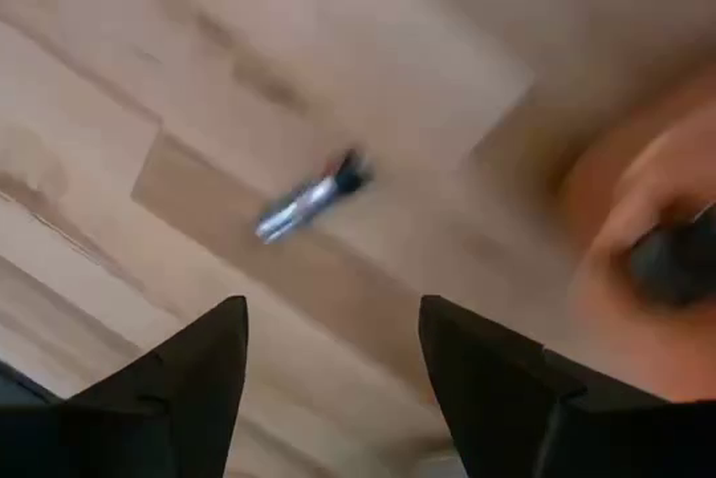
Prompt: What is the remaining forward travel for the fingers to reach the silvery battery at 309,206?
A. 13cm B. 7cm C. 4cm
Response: B

